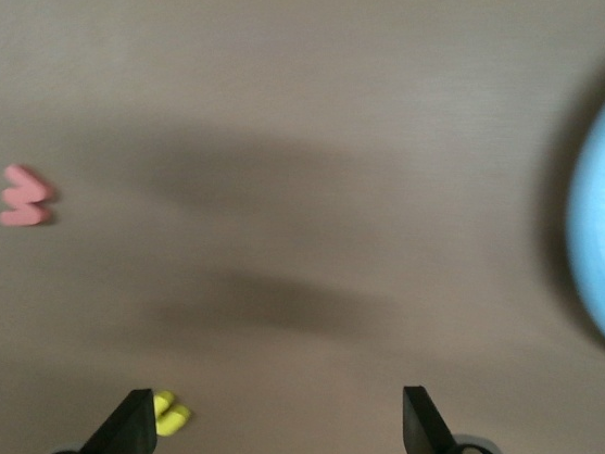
[request] I'd like the distance from the camera to the surface at (491, 187). Round it. Spell it out.
[reply] twenty-two centimetres
[request] For this image, determine the depth of the surface at (579, 440). Round it. Spell it out.
[reply] twenty-four centimetres
[request] how far away is the surface at (374, 365) from the camera in this shot
Round it. Spell it out.
[reply] twenty-four centimetres
[request] Give the depth of the surface at (53, 155) relative to the camera. Round it. Spell it out.
[reply] twenty-four centimetres
[request] The surface at (561, 8) vs the surface at (602, 387), which is nearer the lens?
[reply] the surface at (561, 8)
[request] Compute the depth of the surface at (335, 323) in camera coordinates. Round it. Spell it out.
[reply] twenty-four centimetres
[request] Between the surface at (491, 187) and the surface at (561, 8), what's the distance? Round it. Spell it out.
[reply] nine centimetres
